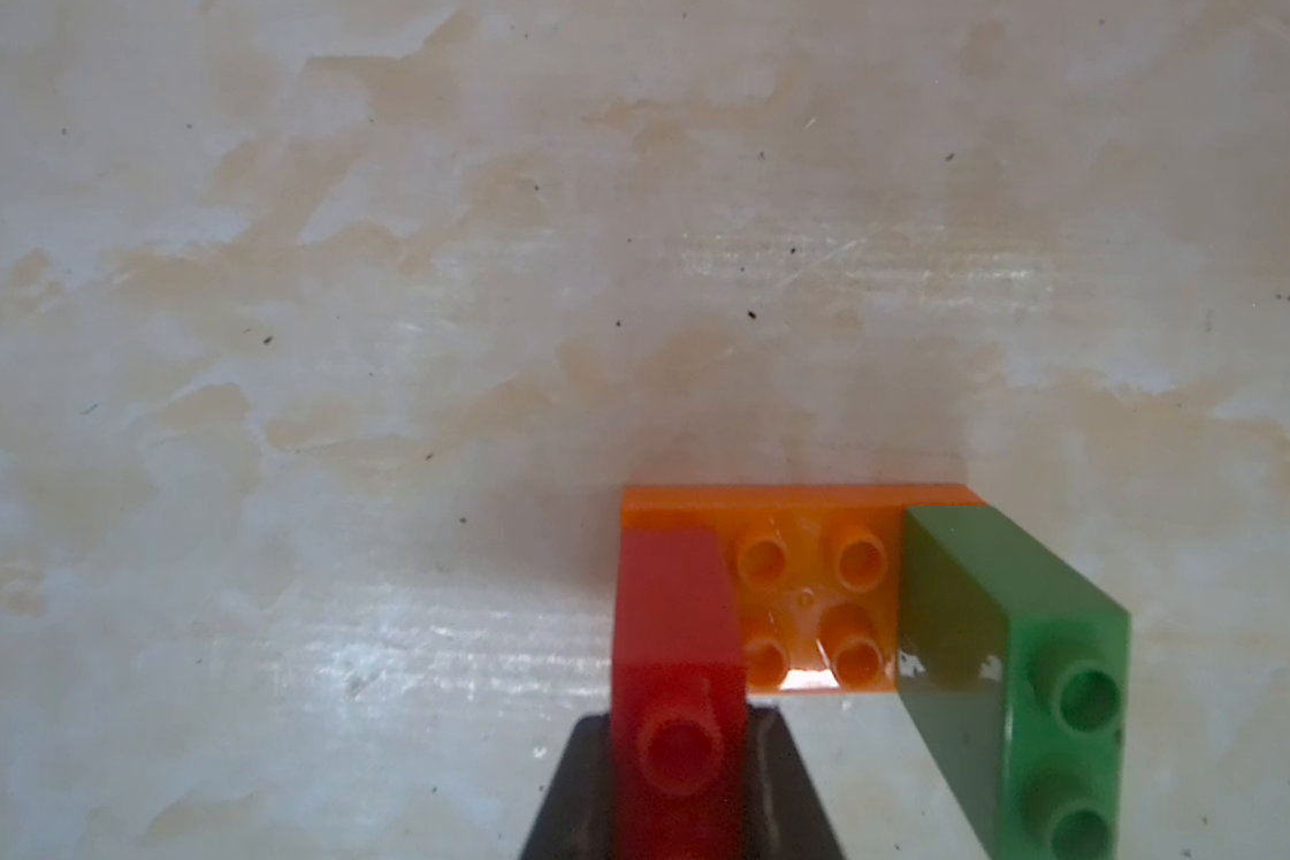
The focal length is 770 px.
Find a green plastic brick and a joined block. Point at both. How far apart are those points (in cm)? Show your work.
Green plastic brick: at (1012, 629), depth: about 9.5 cm
Joined block: at (674, 648), depth: about 8.0 cm
Offset in the image plane: about 4.2 cm
Depth offset = 9.5 - 8.0 = 1.5 cm
Straight-line distance = sqrt(offset in the image plane^2 + depth offset^2) = sqrt(4.2^2 + 1.5^2) = 4.5 cm
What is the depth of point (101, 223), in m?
0.132
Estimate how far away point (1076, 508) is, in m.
0.146
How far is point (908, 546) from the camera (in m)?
0.123
